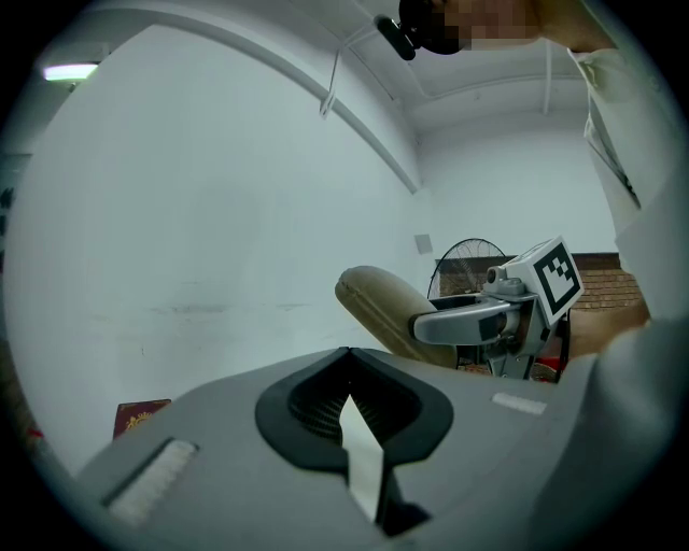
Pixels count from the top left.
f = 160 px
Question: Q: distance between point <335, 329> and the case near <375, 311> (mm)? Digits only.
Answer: 575

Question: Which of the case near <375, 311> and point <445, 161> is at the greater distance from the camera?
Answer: point <445, 161>

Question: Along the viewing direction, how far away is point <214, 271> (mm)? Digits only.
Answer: 359

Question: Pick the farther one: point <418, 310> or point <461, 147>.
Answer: point <461, 147>

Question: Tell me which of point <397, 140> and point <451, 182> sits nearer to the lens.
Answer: point <397, 140>

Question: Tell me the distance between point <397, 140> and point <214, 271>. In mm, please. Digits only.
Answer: 1652

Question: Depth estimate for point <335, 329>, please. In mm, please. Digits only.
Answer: 683

